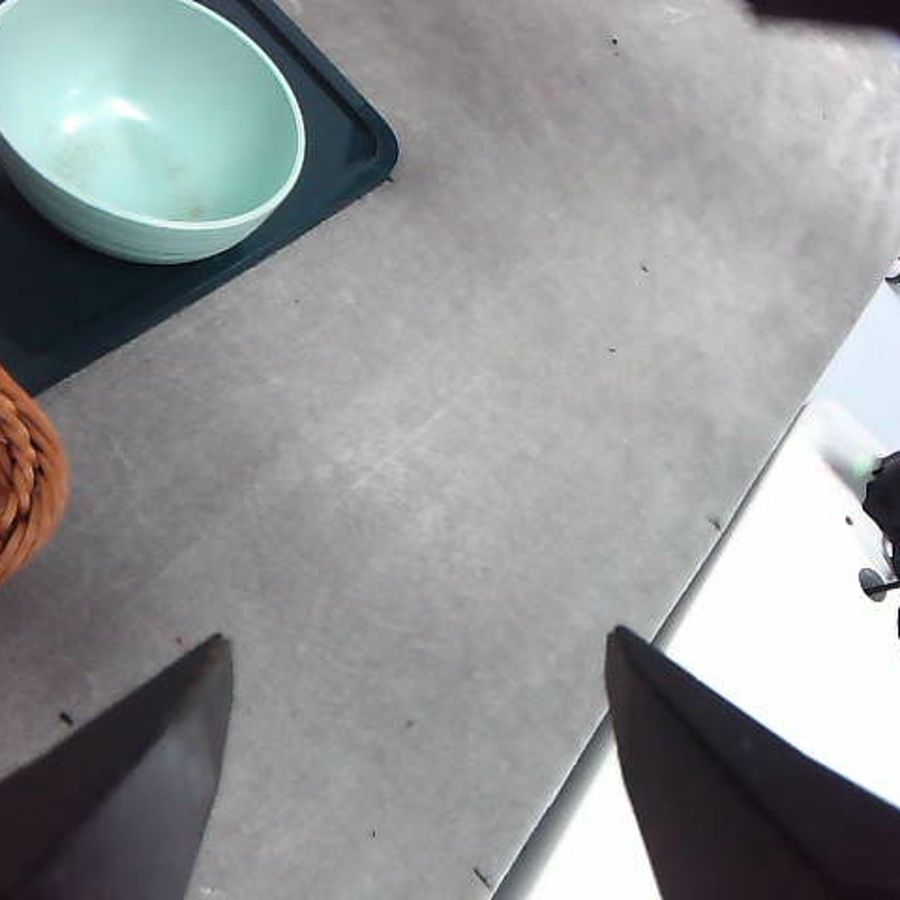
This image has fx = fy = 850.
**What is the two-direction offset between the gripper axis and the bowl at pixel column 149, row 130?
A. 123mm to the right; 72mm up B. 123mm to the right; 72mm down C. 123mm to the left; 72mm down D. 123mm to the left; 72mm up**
D

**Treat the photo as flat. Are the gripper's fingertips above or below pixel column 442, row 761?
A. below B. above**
B

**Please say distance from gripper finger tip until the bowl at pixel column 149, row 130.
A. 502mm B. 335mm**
B

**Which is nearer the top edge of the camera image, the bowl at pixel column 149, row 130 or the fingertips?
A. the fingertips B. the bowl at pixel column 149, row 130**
B

